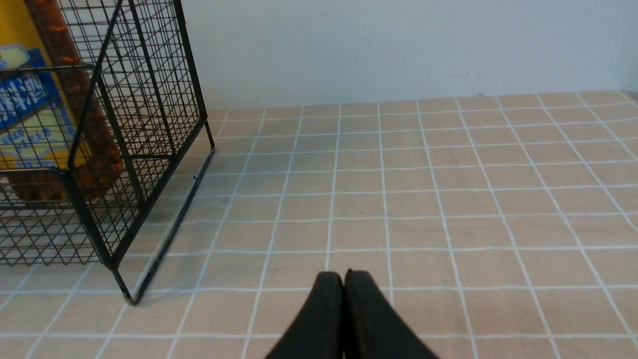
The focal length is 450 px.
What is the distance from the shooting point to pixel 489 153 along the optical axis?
0.457 m

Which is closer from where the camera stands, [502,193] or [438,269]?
[438,269]

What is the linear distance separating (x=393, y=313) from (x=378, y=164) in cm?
37.4

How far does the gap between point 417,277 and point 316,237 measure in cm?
9.1

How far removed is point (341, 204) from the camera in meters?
0.410

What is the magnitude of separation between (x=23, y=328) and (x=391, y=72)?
1.472ft

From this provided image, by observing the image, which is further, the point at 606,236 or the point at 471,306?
the point at 606,236

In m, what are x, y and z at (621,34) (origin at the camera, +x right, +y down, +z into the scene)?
(0.333, -0.175, 0.516)

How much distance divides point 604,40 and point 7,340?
2.104 feet

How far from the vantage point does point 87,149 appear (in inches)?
14.73

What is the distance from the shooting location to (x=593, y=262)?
32.9 centimetres

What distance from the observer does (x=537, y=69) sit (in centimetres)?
54.6

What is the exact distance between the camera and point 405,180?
0.433 m

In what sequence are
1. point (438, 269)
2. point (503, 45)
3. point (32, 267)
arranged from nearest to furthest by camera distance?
1. point (438, 269)
2. point (32, 267)
3. point (503, 45)

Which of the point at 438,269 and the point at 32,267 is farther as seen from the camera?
the point at 32,267

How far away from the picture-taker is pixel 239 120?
569 mm

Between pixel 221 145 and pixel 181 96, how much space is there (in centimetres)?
7.2

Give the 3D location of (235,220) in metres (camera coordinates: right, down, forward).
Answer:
(-0.083, 0.029, 0.404)

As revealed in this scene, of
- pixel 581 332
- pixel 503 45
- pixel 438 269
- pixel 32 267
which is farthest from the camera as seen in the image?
pixel 503 45

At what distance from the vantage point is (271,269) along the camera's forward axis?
349 millimetres

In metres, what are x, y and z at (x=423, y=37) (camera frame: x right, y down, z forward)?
(0.111, -0.176, 0.529)

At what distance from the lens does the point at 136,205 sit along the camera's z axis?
0.374 metres

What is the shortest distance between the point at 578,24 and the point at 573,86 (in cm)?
7.6
